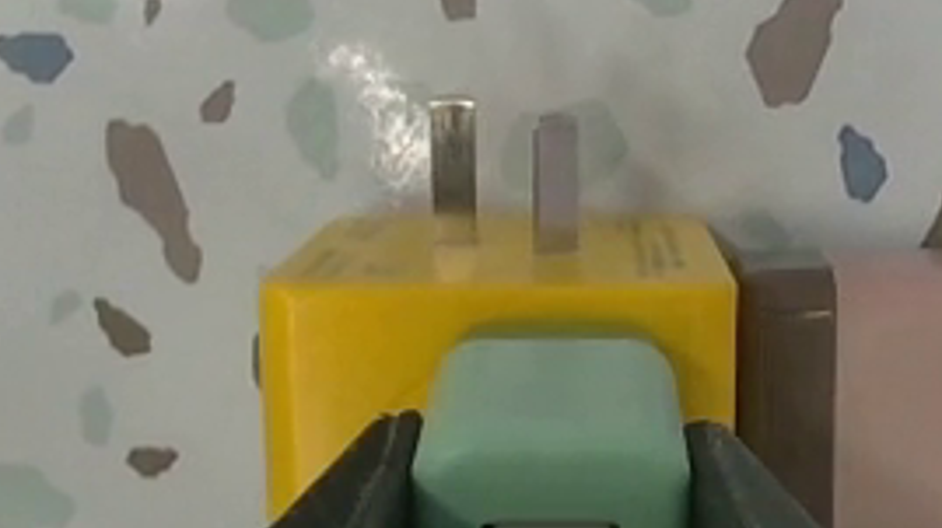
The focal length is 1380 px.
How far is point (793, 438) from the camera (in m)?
0.18
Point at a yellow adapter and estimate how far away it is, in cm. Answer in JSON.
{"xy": [379, 295], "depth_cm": 16.7}
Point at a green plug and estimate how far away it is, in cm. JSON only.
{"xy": [551, 459], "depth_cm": 12.5}
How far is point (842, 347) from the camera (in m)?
0.18
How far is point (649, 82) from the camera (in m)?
0.22
